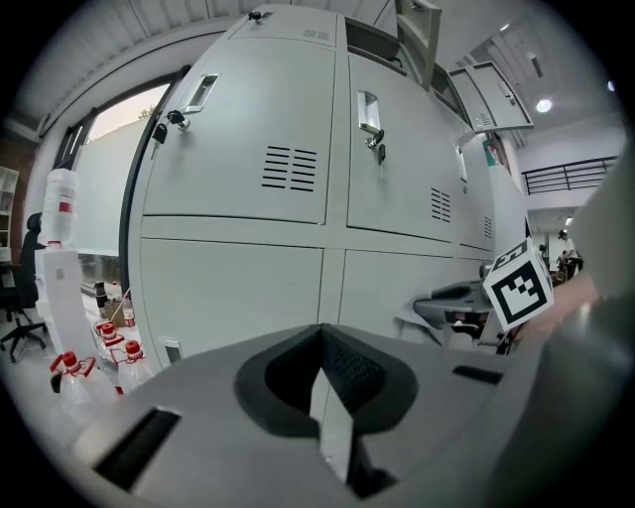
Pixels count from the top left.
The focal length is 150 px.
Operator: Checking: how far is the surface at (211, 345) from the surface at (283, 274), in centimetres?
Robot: They're about 14.9 cm apart.
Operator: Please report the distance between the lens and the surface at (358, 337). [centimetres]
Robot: 8.4 cm or so.
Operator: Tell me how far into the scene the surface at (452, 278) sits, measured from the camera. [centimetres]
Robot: About 26.4 cm from the camera.
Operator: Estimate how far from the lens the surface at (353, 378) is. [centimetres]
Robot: Roughly 6.8 cm from the viewpoint.
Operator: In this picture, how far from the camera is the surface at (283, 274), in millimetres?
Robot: Estimated at 182 mm.
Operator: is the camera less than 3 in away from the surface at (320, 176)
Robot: No
